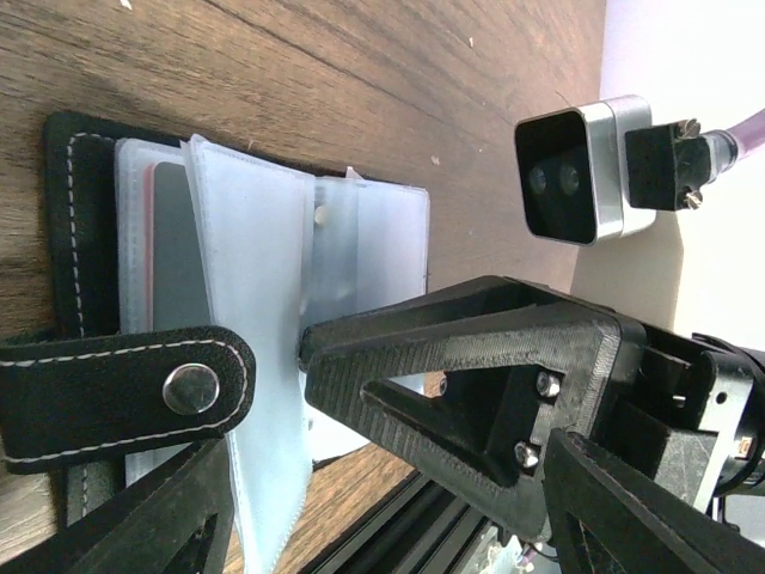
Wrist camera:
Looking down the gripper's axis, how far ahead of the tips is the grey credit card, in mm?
Around 24 millimetres to go.
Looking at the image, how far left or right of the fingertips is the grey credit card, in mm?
Something like 48 millimetres to the left.
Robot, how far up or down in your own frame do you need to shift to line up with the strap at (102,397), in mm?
Shift 21 millimetres up to line up.
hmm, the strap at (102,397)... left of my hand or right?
I'd say left.
